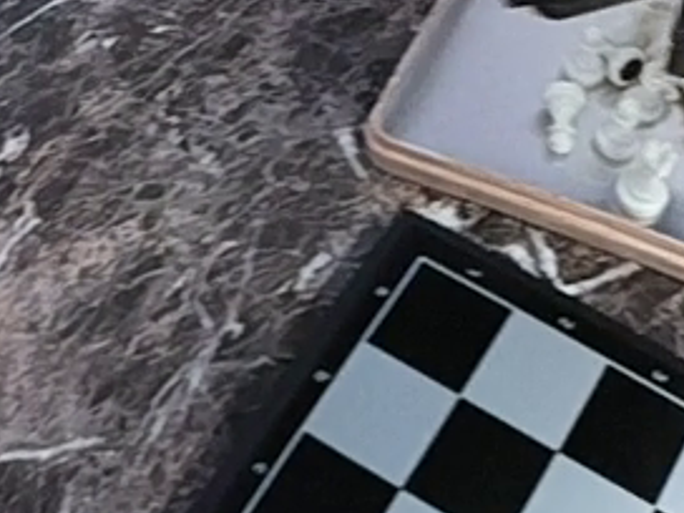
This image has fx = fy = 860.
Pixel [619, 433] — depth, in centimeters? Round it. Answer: 23 cm
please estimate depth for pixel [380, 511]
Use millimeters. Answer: 223 mm
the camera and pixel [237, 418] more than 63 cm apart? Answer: nope
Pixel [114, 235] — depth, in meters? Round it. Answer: 0.29 m
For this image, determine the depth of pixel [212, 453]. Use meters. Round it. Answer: 0.25 m
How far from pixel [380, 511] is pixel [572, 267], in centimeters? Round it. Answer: 10 cm
